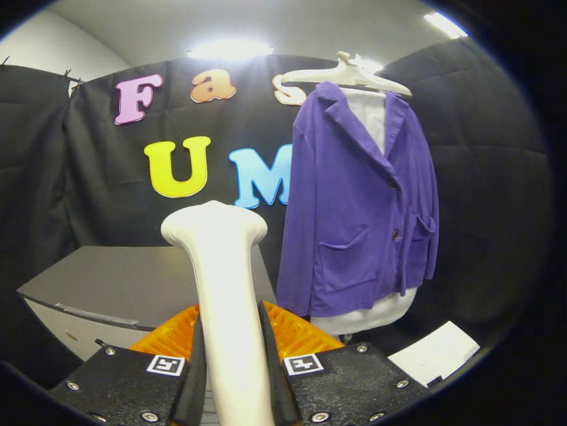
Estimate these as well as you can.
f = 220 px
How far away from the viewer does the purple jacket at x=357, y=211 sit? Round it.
44 centimetres.

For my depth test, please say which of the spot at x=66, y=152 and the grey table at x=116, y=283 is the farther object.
The spot at x=66, y=152.

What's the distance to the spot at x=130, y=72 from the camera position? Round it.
67 centimetres.

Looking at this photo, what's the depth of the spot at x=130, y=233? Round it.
79 centimetres.

